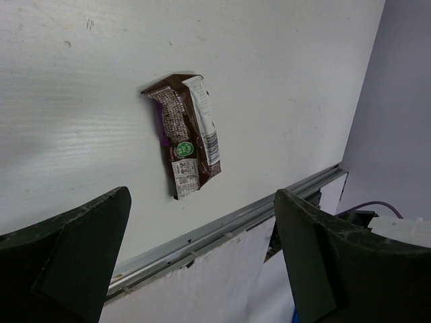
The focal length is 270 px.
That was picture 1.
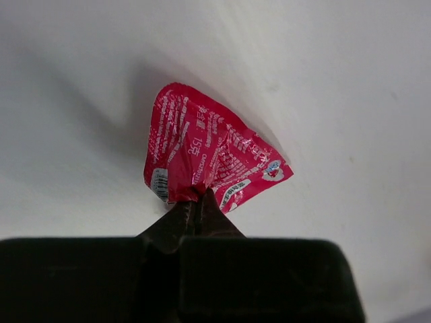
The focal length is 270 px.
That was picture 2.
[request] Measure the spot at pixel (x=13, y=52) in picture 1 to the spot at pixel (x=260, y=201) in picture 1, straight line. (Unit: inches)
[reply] 14.1 inches
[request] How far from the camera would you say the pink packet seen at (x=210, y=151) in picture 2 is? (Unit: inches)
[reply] 4.8 inches
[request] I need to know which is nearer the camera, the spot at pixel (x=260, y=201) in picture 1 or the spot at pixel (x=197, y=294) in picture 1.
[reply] The spot at pixel (x=197, y=294) in picture 1
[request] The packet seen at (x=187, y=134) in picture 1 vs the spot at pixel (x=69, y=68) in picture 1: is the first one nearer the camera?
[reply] No
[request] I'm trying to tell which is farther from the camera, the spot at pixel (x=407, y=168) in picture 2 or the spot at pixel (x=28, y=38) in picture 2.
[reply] The spot at pixel (x=407, y=168) in picture 2
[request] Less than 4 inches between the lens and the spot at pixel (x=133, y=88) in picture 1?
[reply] No
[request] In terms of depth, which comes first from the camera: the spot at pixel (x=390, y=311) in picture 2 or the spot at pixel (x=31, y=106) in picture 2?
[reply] The spot at pixel (x=31, y=106) in picture 2
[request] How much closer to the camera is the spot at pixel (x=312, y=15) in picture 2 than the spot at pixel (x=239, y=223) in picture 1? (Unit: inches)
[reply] 11.5 inches
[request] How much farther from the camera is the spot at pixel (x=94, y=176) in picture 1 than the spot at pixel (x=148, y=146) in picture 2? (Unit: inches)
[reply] 3.3 inches
